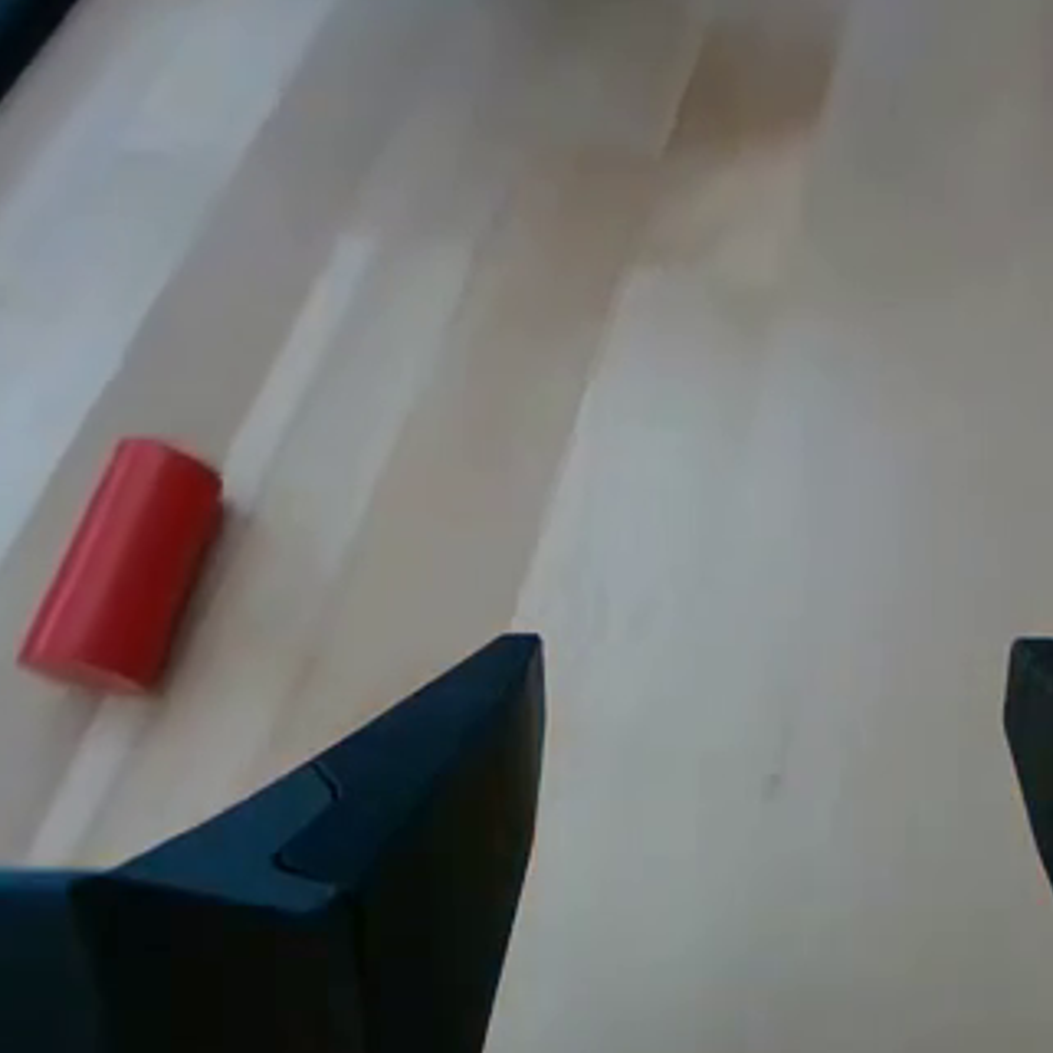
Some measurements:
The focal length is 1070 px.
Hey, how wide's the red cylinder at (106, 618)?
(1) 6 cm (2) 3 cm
2
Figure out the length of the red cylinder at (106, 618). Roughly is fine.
6 cm
